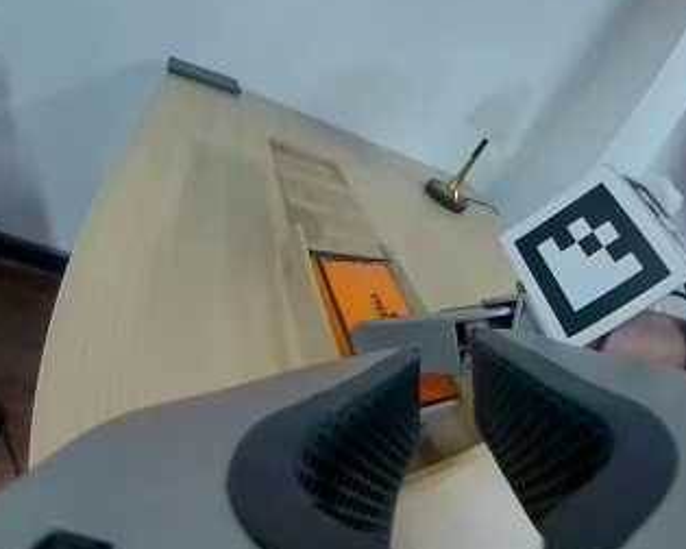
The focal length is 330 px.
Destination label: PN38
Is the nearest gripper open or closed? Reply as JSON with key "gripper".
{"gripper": "open"}
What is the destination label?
The destination label is PN38.
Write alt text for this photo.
A gripper reaches toward an orange item in a long wooden box on a pale wooden table, with a lamp and a black-and-white marker cube nearby.
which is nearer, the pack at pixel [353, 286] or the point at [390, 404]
Going with the point at [390, 404].
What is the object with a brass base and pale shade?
A table lamp
